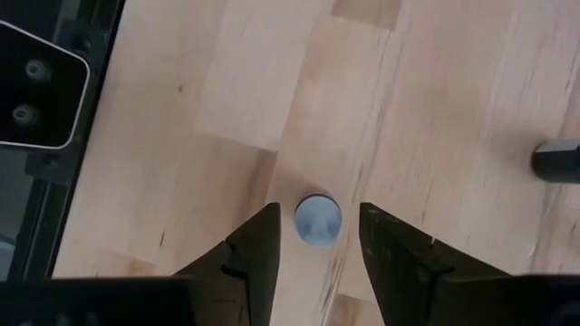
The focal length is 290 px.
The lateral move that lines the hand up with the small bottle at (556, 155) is 9.7 centimeters to the right.
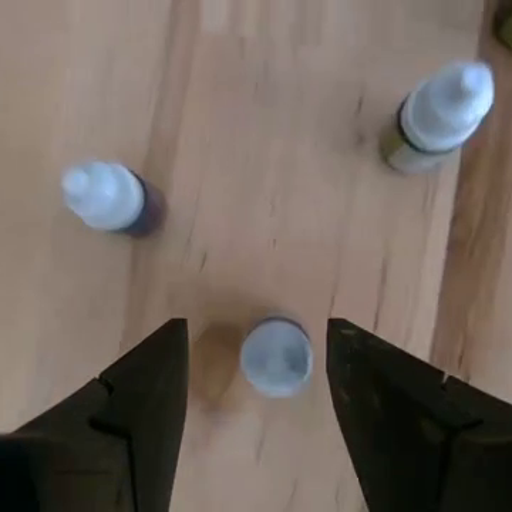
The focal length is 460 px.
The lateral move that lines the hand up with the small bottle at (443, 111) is 4.0 centimeters to the right.
